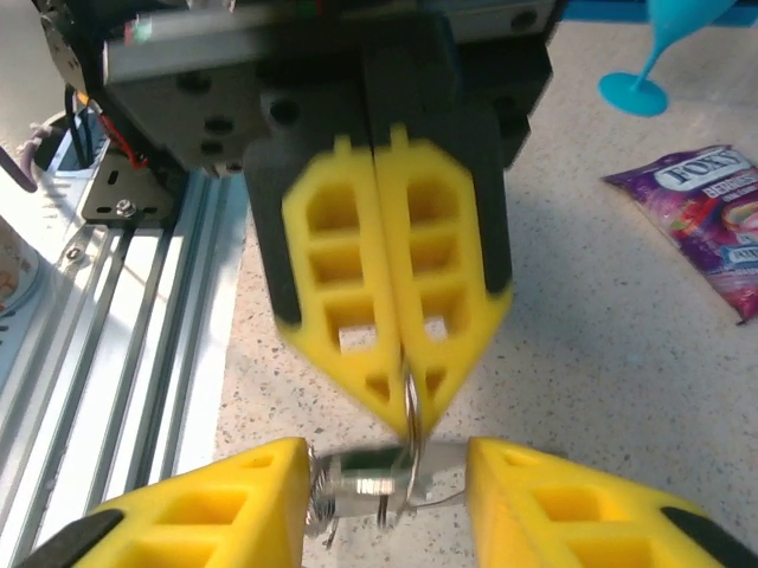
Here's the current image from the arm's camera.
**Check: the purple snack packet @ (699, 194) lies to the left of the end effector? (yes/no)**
no

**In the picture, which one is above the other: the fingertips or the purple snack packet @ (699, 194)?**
the purple snack packet @ (699, 194)

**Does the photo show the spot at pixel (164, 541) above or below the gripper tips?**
below

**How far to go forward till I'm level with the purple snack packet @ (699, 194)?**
30.3 centimetres

